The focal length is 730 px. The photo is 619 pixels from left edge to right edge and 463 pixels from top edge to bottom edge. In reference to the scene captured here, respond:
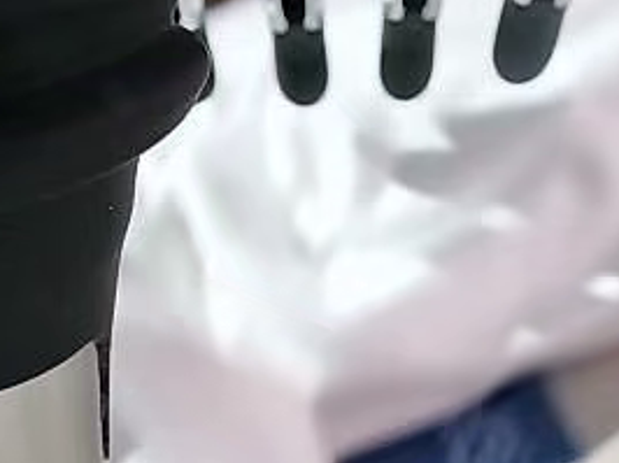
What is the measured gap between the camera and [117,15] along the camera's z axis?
0.06m

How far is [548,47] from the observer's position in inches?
6.59

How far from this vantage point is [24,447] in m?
0.06

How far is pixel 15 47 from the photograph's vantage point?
0.05 m

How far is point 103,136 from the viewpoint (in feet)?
0.18

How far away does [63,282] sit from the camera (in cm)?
5.9

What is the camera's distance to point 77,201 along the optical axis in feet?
0.19

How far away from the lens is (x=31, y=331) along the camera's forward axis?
2.30 inches
